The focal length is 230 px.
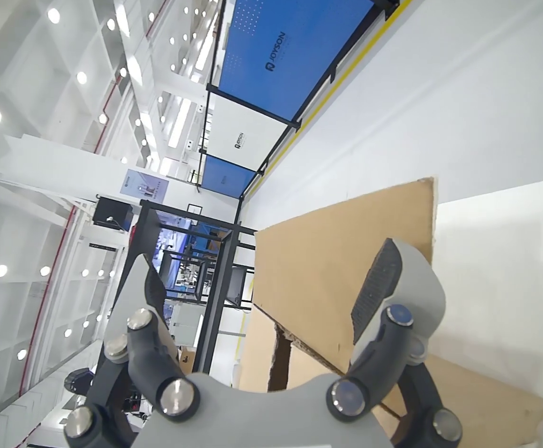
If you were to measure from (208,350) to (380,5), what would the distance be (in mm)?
2478

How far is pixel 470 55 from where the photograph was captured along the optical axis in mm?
973

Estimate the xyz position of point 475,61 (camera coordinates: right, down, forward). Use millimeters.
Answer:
(912, -727, 944)

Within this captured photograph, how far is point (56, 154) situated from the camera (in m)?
3.064

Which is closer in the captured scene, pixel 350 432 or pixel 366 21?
pixel 350 432

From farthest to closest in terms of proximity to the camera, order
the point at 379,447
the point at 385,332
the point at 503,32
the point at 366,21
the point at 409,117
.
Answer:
the point at 366,21, the point at 409,117, the point at 503,32, the point at 385,332, the point at 379,447

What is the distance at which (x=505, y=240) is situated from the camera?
20.4 cm

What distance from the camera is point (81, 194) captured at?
3.174 metres

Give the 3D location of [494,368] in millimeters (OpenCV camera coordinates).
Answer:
(198, 129, 183)

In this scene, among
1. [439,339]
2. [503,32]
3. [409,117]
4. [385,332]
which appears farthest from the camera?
[409,117]

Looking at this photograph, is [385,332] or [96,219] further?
[96,219]

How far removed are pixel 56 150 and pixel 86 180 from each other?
0.550 m

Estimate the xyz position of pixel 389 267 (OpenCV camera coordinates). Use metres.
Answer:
(0.044, 0.017, 0.084)

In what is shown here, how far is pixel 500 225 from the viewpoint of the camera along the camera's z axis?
0.213 m

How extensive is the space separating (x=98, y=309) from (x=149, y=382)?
6.631 meters

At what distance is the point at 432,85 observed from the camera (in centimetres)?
115.3

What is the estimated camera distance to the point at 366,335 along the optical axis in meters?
0.074

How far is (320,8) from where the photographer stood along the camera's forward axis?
1736mm

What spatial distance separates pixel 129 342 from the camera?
0.072 m

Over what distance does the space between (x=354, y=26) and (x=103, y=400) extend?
100.06 inches

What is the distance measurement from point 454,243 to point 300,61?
8.174ft

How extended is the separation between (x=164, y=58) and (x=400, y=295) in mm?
6312
